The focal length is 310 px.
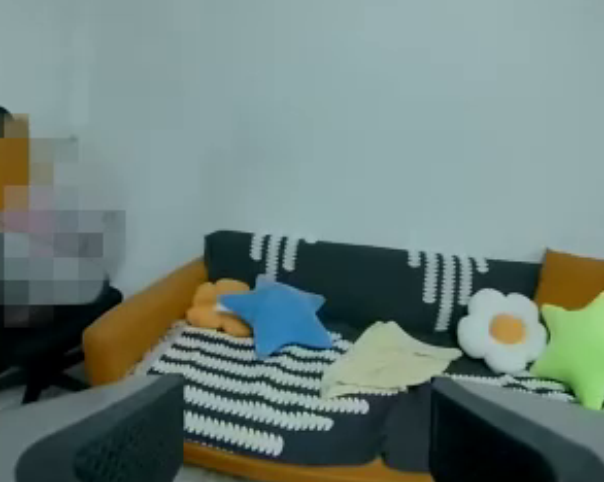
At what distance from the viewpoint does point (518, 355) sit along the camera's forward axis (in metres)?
0.81

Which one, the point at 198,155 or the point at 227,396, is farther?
the point at 198,155

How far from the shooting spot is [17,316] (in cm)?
71.1

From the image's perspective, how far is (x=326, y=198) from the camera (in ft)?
3.78

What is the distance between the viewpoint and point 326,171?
1.13 meters

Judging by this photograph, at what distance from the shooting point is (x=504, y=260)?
41.84 inches

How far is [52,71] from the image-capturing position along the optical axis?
111.6 cm

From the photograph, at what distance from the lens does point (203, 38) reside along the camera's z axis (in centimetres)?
110.0

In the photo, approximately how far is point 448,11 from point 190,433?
1531mm

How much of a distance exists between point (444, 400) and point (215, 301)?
40.89 inches

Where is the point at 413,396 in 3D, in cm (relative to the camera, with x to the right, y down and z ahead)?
(28.5, 40.2, 73.4)

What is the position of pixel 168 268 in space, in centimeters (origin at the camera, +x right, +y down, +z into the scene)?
(-60.4, 12.9, 134.0)

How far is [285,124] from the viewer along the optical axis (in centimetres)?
112.2

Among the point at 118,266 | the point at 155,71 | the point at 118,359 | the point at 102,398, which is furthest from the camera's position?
the point at 118,266

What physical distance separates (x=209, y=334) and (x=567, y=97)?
5.058ft

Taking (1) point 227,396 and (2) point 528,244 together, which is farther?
(2) point 528,244

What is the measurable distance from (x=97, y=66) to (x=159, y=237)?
2.907 ft

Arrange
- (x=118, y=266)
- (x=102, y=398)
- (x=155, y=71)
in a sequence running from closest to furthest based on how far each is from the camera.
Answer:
(x=102, y=398)
(x=155, y=71)
(x=118, y=266)

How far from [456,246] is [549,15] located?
0.98 meters

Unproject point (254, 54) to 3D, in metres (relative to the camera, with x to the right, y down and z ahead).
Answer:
(-0.184, -0.721, 1.083)

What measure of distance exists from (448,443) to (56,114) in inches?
70.22

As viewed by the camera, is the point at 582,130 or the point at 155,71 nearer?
the point at 582,130

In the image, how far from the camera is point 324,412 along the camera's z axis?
0.68 metres
